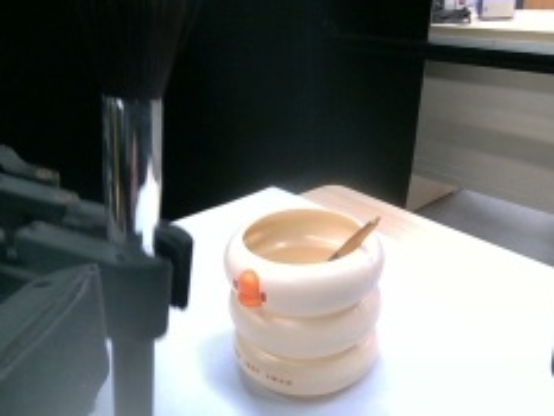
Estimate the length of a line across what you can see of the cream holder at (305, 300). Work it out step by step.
Physical size ≈ 12.6 cm
Edge pixels: (303, 210), (303, 395)
Size in pixels = 395 − 210 = 185 px
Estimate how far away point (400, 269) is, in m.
0.472
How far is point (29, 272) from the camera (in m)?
0.128
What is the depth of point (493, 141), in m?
1.555
